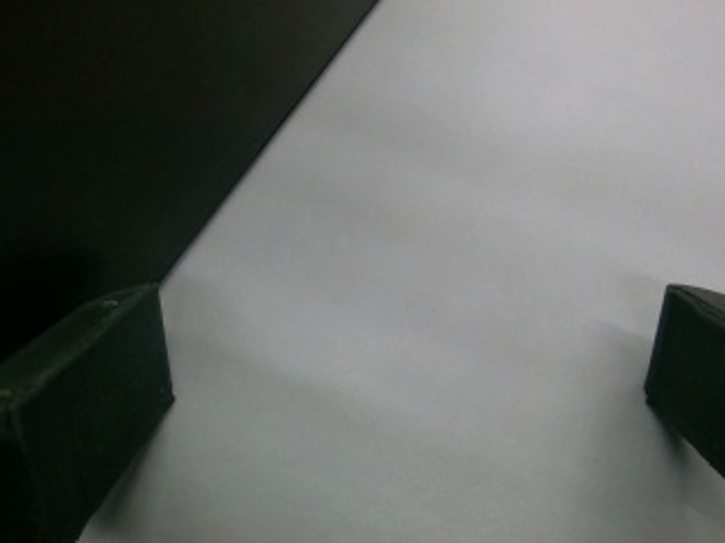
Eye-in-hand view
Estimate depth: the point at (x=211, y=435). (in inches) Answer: The point at (x=211, y=435) sits about 3.8 in away.
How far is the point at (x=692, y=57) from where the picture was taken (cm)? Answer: Its depth is about 14.6 cm.
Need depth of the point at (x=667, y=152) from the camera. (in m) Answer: It's 0.130 m away.
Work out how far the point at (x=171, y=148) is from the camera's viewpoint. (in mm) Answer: Close to 101 mm.
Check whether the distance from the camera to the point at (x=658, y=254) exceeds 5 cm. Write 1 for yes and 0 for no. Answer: 1
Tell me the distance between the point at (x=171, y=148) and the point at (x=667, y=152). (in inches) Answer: 4.9 in
